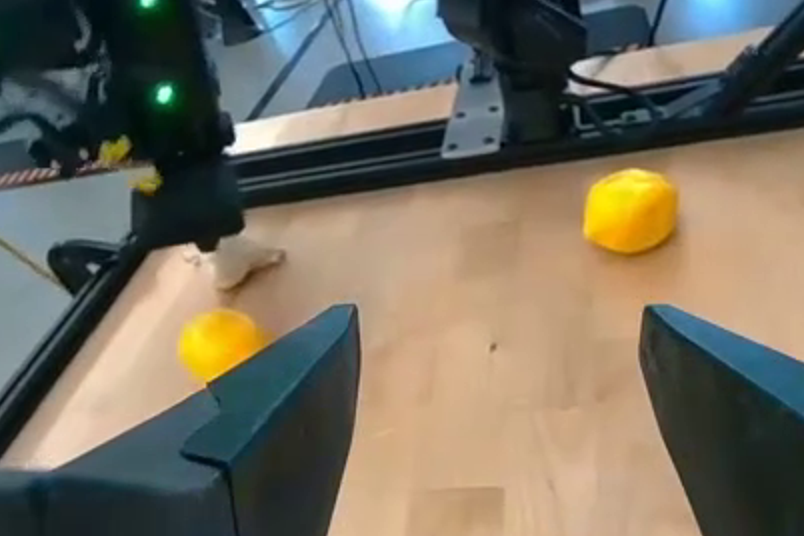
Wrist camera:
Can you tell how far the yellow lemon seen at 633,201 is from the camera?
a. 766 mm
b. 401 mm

b

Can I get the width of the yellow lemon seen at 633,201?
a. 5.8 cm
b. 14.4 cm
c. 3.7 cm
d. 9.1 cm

a

